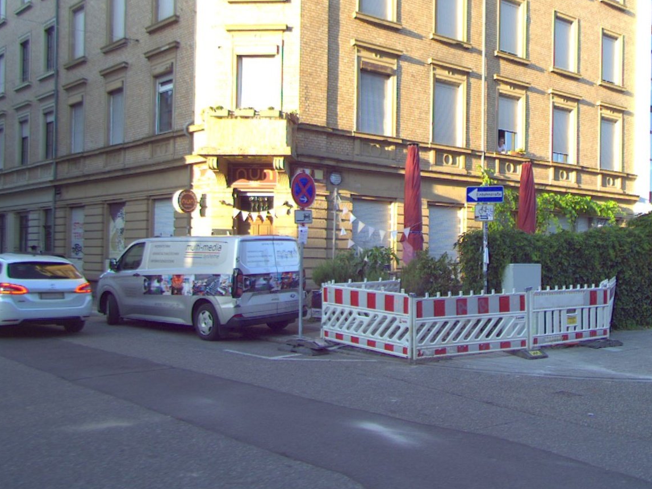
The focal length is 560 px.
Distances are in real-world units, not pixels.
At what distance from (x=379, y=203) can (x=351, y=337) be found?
900 cm

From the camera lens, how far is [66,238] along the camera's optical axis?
23.3m

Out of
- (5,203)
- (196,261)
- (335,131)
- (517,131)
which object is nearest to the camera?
(196,261)

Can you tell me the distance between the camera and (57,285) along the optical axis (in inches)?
402

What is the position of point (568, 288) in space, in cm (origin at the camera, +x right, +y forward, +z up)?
(430, 958, -74)

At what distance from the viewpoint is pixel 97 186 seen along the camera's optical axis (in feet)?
69.5

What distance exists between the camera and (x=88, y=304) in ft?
34.8

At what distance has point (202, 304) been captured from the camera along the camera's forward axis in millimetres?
10590

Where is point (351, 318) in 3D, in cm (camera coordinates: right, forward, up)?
(45, 944, -121)

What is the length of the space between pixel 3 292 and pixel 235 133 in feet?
23.9

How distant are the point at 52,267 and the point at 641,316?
1249cm

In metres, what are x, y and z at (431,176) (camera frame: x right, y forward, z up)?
(3.58, 18.55, 2.18)

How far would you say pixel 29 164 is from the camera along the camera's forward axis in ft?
83.2

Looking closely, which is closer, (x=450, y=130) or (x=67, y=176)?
(x=450, y=130)

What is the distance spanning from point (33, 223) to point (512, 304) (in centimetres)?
2237

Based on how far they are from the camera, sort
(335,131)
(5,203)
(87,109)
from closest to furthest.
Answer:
(335,131)
(87,109)
(5,203)

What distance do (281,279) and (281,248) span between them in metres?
0.57

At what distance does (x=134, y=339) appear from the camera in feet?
33.3

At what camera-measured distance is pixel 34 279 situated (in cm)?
1004

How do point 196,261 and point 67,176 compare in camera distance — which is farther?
point 67,176

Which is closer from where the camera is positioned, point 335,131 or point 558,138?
point 335,131

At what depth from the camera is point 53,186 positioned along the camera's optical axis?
2374 cm

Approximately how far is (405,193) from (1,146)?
22.2 metres
